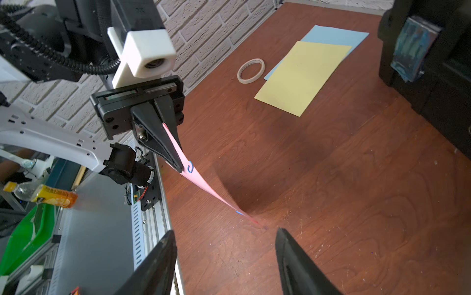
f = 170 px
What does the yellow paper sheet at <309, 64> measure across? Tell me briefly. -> Around 20.5 cm, I'd say.
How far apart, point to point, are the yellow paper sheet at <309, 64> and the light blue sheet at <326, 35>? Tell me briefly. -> 9.7 cm or so.
